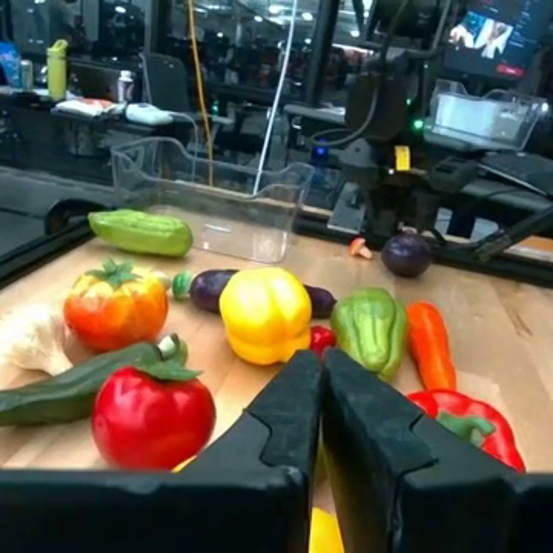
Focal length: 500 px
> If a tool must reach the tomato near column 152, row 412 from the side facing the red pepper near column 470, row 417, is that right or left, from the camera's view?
right
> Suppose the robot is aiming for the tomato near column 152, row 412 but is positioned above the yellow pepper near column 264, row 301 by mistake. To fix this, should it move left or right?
left
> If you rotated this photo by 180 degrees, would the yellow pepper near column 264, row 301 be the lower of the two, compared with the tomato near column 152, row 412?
yes
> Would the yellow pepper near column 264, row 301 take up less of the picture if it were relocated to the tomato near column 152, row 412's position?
no
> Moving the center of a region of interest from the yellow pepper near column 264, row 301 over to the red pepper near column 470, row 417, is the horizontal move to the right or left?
right
